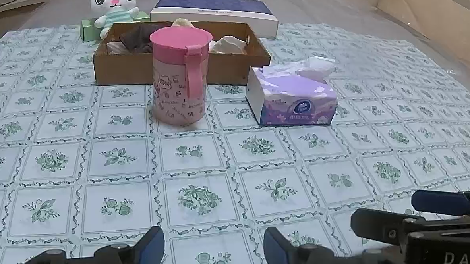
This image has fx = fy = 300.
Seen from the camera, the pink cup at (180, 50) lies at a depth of 38.2 cm.
